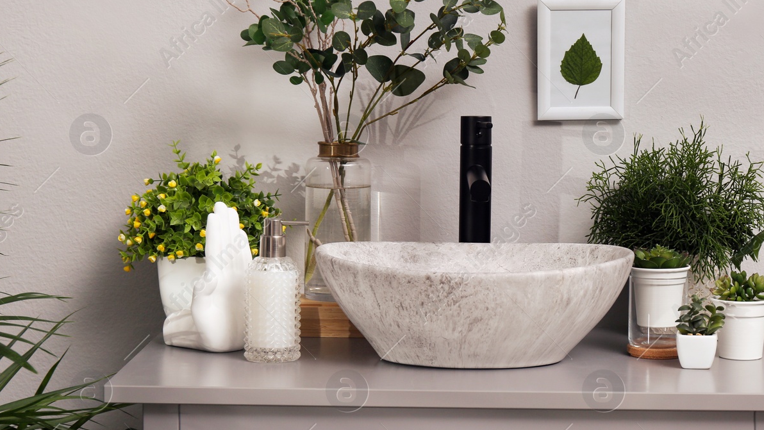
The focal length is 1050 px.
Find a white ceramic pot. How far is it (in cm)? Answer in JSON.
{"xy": [658, 295], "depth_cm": 139.6}
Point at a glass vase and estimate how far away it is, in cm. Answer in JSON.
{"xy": [335, 205], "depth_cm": 152.5}
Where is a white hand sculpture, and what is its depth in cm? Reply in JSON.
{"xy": [215, 290], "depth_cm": 138.1}
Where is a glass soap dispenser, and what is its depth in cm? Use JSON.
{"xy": [273, 300], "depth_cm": 134.2}
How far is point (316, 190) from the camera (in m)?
1.538
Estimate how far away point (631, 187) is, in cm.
149.5
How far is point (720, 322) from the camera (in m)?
1.327
